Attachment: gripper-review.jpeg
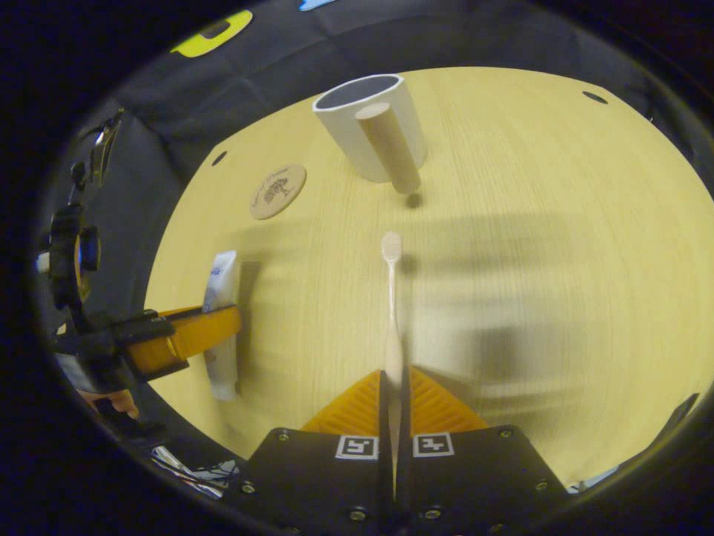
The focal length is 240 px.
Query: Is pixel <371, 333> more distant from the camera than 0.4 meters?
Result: no
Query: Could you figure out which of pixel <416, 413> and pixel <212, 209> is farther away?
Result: pixel <212, 209>
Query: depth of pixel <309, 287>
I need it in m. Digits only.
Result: 0.209
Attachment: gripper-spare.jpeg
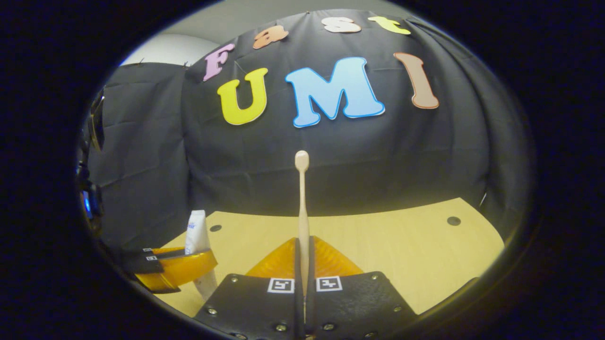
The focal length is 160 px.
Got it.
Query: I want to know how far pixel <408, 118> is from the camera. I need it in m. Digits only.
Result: 0.417
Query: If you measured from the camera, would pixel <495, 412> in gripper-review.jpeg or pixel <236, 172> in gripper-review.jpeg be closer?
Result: pixel <495, 412> in gripper-review.jpeg
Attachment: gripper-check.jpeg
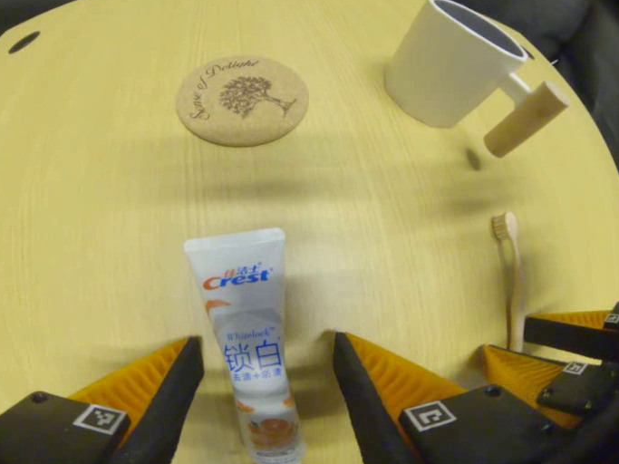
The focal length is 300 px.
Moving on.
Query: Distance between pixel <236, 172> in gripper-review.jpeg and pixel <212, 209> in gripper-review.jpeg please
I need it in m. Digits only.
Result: 0.098
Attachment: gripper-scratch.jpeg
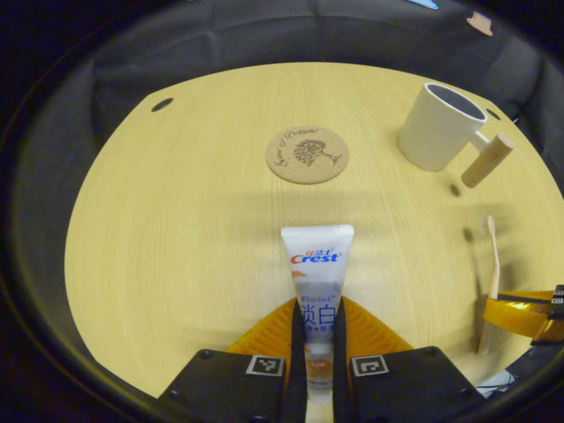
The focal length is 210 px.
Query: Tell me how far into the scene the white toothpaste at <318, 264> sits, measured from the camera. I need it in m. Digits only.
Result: 0.114
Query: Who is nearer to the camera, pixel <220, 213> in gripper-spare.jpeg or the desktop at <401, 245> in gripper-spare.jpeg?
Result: desktop at <401, 245> in gripper-spare.jpeg
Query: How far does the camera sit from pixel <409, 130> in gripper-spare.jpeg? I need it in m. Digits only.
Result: 0.432
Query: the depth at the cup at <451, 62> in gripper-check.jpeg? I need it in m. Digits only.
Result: 0.153
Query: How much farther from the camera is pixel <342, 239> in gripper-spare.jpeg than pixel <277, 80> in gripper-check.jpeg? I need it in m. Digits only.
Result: 0.181
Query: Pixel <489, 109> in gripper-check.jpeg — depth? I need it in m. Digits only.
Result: 0.256
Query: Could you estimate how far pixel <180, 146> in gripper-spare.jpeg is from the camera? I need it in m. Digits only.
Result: 0.729
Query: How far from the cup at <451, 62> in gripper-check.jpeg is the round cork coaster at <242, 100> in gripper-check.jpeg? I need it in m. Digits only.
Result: 0.160
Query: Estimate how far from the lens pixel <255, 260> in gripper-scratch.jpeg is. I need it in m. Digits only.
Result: 0.190
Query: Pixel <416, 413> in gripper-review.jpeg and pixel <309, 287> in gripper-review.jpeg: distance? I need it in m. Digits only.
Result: 0.149
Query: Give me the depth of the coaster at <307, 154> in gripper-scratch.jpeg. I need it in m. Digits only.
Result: 0.236
